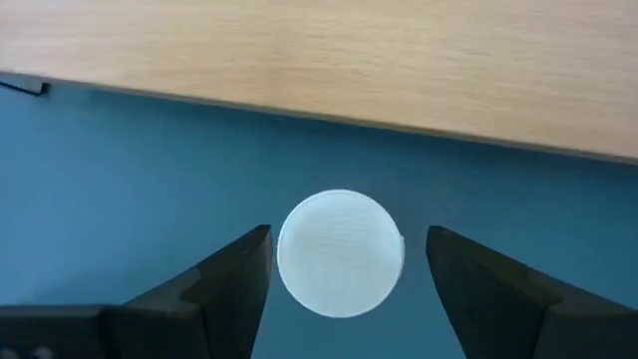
<question>Depth order question: does point x=554, y=59 come after point x=617, y=176 going away from the camera?</question>
<answer>No.</answer>
<question>what depth is point x=449, y=122 at</question>
<answer>13.2 cm.</answer>
<question>Tell me how far into the scene point x=187, y=51 sits, measured from the camera.</question>
<answer>14.3 cm.</answer>
<question>What distance is point x=502, y=188 from the camera at?</question>
<answer>17.1 cm.</answer>
<question>How far is point x=511, y=91 from me, looking through this camera?</question>
<answer>13.0 cm.</answer>
<question>Camera distance of point x=499, y=201?</question>
<answer>17.1 cm.</answer>
